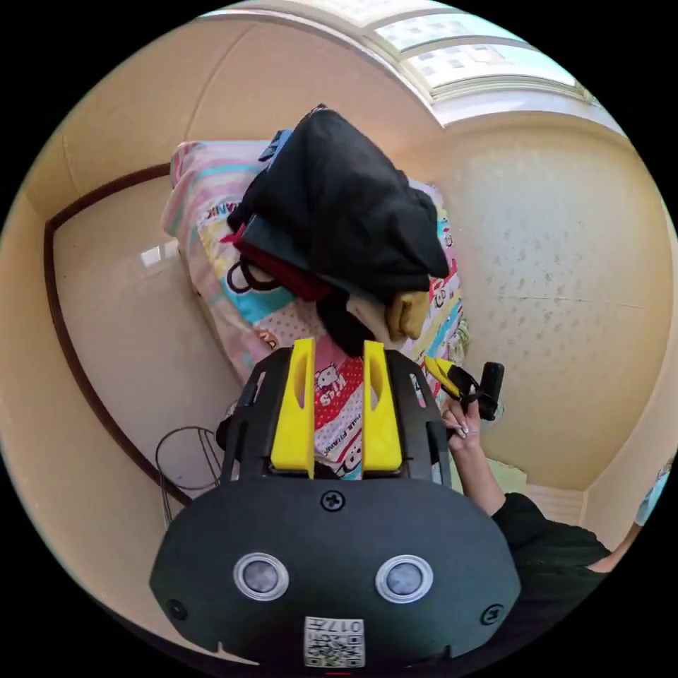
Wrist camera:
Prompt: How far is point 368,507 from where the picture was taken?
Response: I'd say 1.7 inches.

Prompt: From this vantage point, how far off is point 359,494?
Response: About 1.9 inches.

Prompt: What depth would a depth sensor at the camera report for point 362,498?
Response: Its depth is about 1.8 inches.

